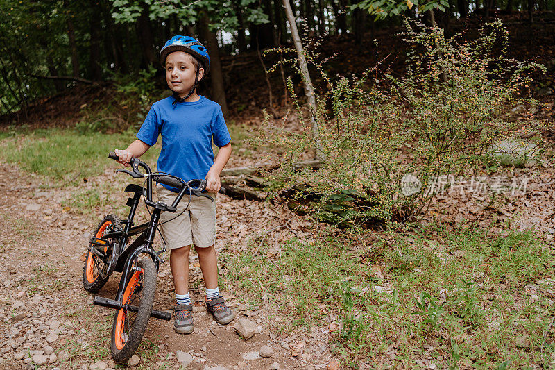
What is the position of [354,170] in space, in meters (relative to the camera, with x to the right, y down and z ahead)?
(0.88, -0.17, 4.27)

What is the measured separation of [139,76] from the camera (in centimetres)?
1180

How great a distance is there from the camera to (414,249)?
4137 millimetres

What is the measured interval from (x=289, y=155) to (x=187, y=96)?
2.39 m

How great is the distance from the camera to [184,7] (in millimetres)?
6988

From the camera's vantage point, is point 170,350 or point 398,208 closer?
point 170,350

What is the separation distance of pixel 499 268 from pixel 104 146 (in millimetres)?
7797

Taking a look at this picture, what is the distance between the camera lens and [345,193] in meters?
4.56

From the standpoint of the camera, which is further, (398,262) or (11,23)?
(11,23)

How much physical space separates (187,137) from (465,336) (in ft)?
8.78

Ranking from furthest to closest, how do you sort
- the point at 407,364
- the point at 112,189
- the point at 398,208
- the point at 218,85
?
the point at 218,85 > the point at 112,189 > the point at 398,208 > the point at 407,364

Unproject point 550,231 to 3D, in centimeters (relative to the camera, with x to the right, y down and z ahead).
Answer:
(330, 56, 452)

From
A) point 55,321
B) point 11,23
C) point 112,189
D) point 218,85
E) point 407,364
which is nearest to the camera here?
point 407,364

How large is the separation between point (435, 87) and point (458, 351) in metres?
3.00

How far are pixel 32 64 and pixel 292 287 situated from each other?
13.8 meters

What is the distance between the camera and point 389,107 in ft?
14.7

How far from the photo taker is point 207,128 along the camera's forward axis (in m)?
3.05

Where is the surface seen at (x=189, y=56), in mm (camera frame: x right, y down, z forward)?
(-695, -1017, 2955)

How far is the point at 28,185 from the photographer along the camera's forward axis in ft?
21.5

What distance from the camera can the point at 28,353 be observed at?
2828 millimetres

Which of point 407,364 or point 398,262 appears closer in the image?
point 407,364

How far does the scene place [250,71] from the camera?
11.9m

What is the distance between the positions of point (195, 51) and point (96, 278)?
2.34m
